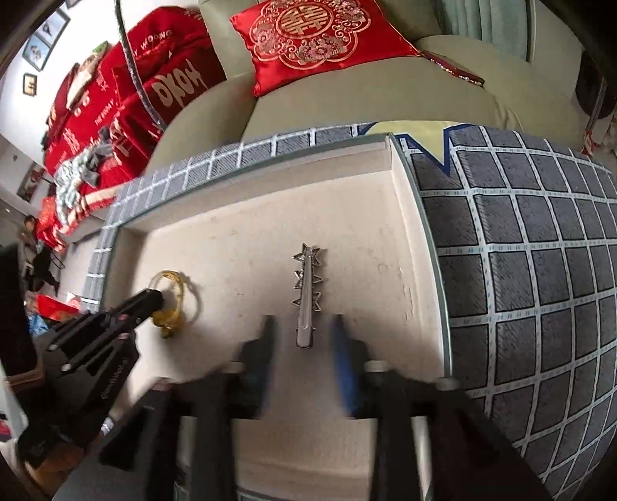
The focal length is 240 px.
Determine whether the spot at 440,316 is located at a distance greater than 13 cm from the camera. no
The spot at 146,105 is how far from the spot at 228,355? 67.0 cm
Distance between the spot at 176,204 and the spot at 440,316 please 21.3 cm
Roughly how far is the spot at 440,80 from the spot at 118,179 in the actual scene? 113.5 cm
